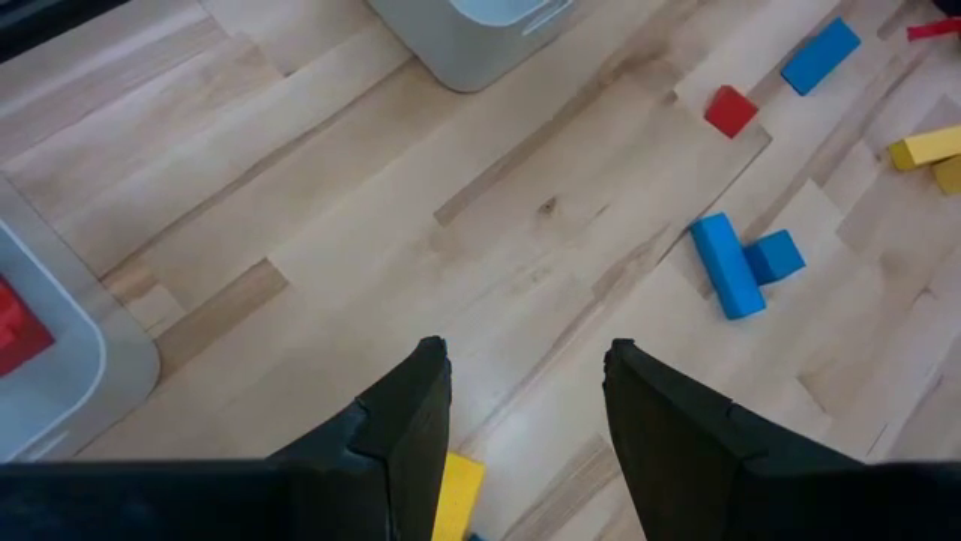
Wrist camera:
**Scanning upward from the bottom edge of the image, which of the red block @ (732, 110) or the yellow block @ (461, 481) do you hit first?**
the yellow block

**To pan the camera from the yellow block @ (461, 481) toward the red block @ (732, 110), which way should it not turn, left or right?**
left

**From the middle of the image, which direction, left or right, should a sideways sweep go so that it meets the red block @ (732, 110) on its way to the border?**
right

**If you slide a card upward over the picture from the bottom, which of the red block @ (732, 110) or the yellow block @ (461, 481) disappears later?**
the red block

